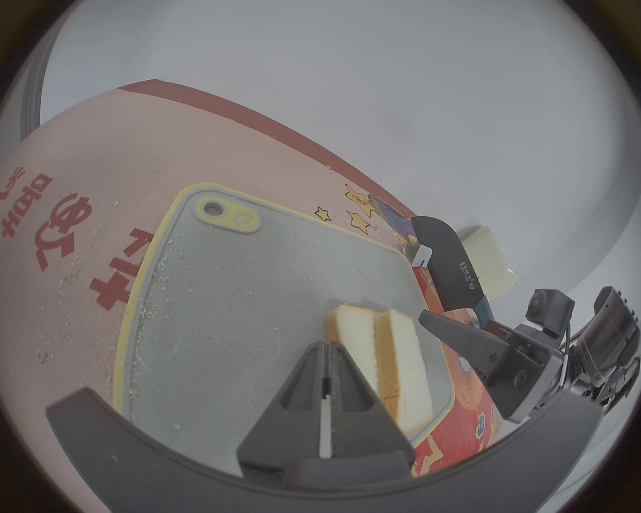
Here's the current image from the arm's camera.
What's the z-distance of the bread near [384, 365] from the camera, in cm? 8.1
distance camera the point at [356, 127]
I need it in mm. 308
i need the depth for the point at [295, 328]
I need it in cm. 9.1
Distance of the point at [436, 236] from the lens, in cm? 24.2
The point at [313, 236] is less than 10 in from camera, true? yes
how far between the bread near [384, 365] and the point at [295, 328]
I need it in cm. 5.2
